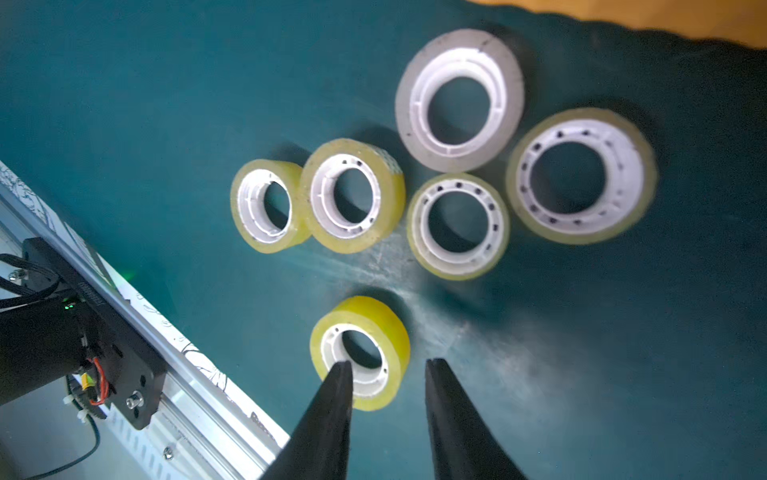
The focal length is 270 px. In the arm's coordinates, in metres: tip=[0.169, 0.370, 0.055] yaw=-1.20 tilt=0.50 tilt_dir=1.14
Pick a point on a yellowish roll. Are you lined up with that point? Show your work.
Yellowish roll: pixel (270, 239)
Where the gripper would land: (414, 330)
Gap right in the image ~ -0.075 m
Gap up in the image ~ 0.042 m
Image right, in the arm's axes = (cos(yaw), sin(yaw)) = (cos(-1.20), sin(-1.20)) = (0.362, -0.932)
Image up, in the arm's axes = (-sin(yaw), cos(yaw)) = (0.932, 0.362)
Move = gap right * image right + gap up * image up = -0.075 * (0.362, -0.932) + 0.042 * (0.932, 0.362) = (0.012, 0.085) m
Goal = tip + move = (0.169, 0.370) + (0.012, 0.085) = (0.181, 0.455) m
Distance to move = sqrt(0.012**2 + 0.085**2) = 0.086 m
Lined up (within 0.02 m)? 0.086 >= 0.02, so no
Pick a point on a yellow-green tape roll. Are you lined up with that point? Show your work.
Yellow-green tape roll: pixel (451, 265)
Where the gripper would land: (414, 330)
Gap right in the image ~ 0.019 m
Gap up in the image ~ 0.037 m
Image right, in the arm's axes = (cos(yaw), sin(yaw)) = (cos(-1.20), sin(-1.20)) = (0.362, -0.932)
Image up, in the arm's axes = (-sin(yaw), cos(yaw)) = (0.932, 0.362)
Move = gap right * image right + gap up * image up = 0.019 * (0.362, -0.932) + 0.037 * (0.932, 0.362) = (0.041, -0.004) m
Goal = tip + move = (0.169, 0.370) + (0.041, -0.004) = (0.210, 0.366) m
Distance to move = sqrt(0.041**2 + (-0.004)**2) = 0.041 m
Lined up (within 0.02 m)? 0.041 >= 0.02, so no
